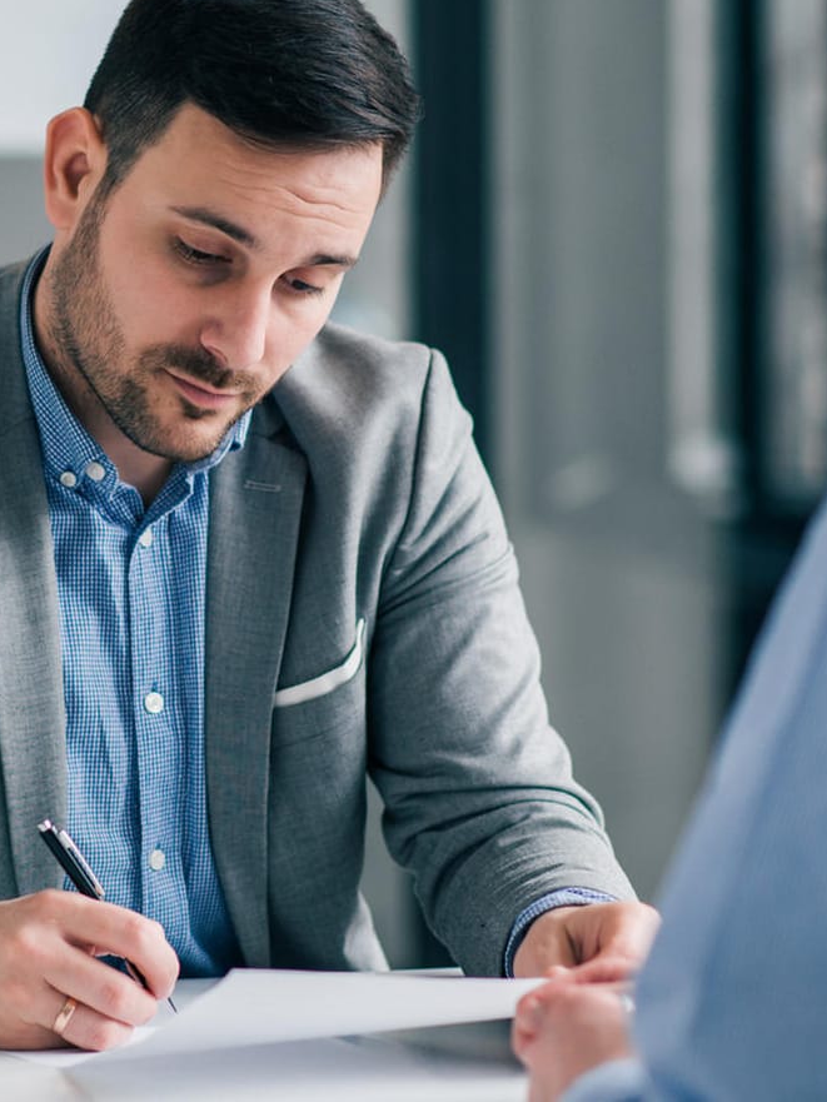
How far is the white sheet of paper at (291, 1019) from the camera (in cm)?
237.4
